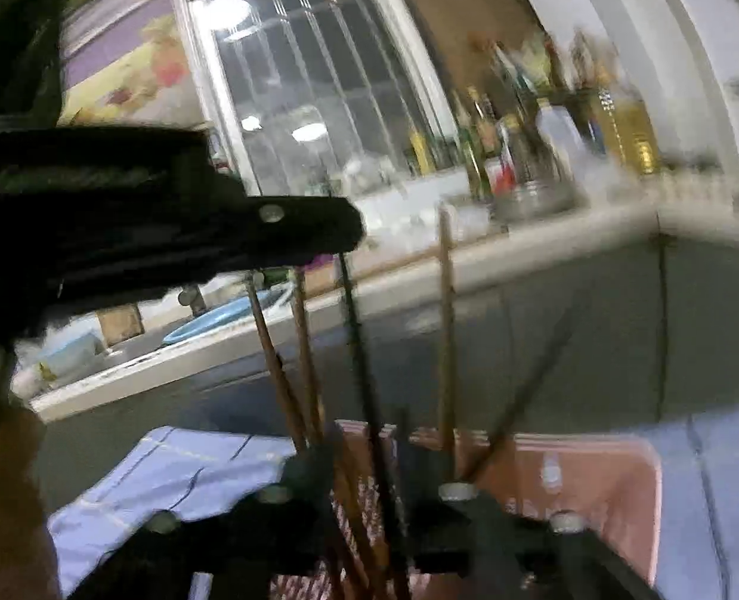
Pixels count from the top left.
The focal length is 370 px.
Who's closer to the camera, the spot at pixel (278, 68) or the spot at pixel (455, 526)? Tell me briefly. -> The spot at pixel (455, 526) is closer to the camera.
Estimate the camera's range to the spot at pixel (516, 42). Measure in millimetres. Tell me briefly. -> Close to 991 mm.
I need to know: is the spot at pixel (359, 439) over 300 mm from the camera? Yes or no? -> no
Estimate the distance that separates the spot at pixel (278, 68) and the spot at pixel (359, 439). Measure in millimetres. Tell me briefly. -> Somewhere around 1407 mm.
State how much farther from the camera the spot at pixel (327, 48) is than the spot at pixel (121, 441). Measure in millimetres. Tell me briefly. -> The spot at pixel (327, 48) is farther by 548 mm.
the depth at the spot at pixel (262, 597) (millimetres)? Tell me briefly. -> Its depth is about 45 mm.
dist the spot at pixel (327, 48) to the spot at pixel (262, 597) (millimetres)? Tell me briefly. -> Estimated: 1510 mm.
